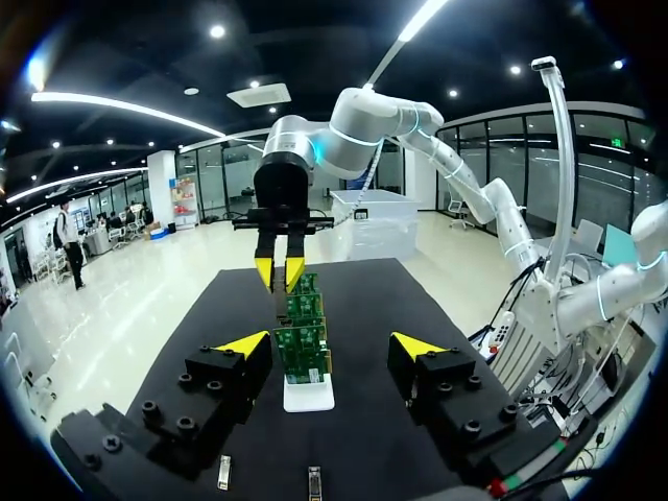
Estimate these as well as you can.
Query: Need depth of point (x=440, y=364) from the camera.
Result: Roughly 6.8 cm from the viewpoint.
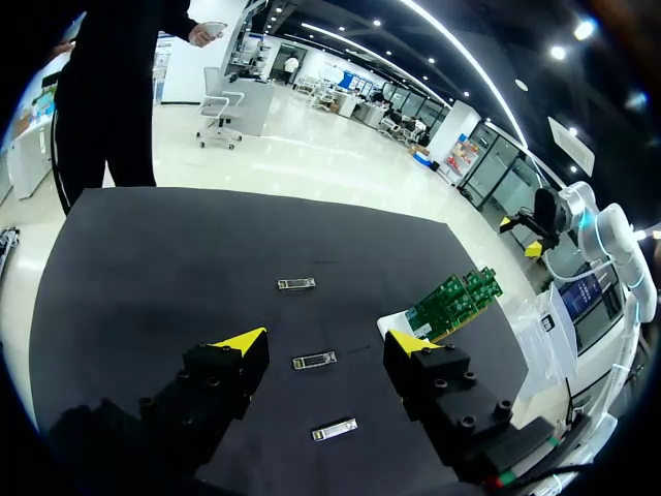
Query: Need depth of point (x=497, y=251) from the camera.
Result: Roughly 341.6 cm from the viewpoint.
